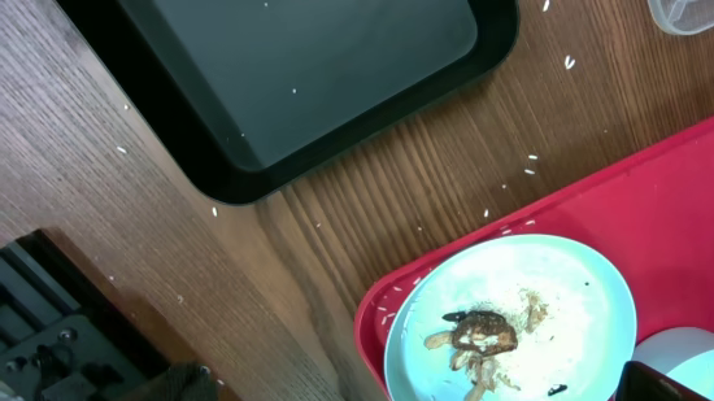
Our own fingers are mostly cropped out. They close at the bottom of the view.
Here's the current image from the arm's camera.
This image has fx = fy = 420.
Distance from the claw tips to the black tray @ (226, 168) is estimated at 20.2 centimeters.
The forward offset of the red tray @ (682, 212) from the gripper's fingertips along the tool axis is 20.9 centimeters.
With the gripper as reference, the red tray @ (682, 212) sits to the right.
